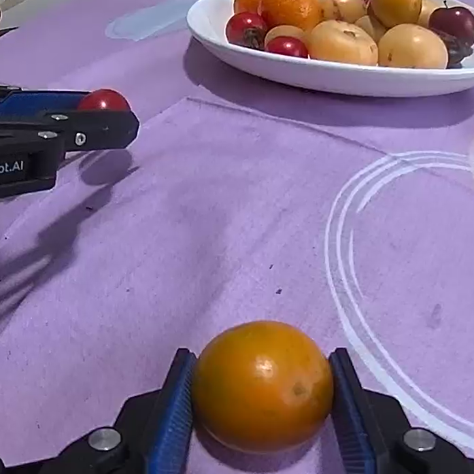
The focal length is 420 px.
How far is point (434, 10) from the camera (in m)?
0.27
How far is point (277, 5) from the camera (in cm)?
26.2
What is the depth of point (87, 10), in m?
0.48
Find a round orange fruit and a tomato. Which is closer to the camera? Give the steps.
Round orange fruit: at (263, 389), depth: about 10.1 cm
Tomato: at (103, 100), depth: about 18.2 cm
Comparison: 10.1 < 18.2
Answer: round orange fruit
